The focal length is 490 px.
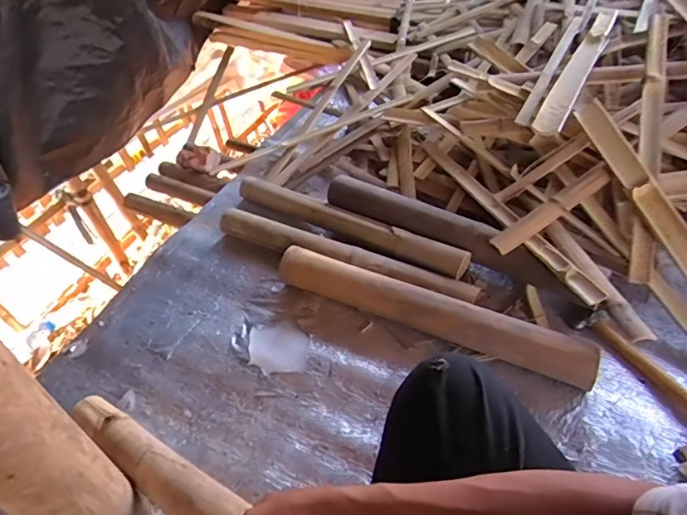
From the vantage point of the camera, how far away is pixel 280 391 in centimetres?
76.1

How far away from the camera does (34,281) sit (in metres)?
1.518

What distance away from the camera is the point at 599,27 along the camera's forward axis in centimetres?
110.4

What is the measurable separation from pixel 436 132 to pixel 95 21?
2.670ft

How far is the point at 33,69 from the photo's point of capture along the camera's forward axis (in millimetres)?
1073

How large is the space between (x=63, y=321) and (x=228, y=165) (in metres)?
0.749

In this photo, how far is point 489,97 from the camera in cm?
100.2

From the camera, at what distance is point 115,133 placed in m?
1.308

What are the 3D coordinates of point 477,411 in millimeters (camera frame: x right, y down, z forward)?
(142, 163, 522)

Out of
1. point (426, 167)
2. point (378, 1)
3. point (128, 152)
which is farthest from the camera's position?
point (128, 152)

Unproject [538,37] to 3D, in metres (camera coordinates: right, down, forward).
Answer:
(0.487, -0.551, 1.223)

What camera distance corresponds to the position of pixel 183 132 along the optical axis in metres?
1.755

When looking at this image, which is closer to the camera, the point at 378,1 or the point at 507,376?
the point at 507,376

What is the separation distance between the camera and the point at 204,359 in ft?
2.629

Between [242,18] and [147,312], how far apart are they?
116.8cm

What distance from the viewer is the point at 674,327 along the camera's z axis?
0.786 m

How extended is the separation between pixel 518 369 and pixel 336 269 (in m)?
0.325

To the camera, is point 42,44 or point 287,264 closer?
point 287,264

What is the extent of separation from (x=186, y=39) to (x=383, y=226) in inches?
40.61

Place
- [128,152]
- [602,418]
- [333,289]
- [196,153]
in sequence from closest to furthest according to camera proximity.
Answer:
[602,418] < [333,289] < [196,153] < [128,152]

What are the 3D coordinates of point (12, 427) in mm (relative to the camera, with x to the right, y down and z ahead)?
(-246, 126, 364)

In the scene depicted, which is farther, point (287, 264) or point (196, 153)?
point (196, 153)

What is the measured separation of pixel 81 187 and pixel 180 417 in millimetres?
927
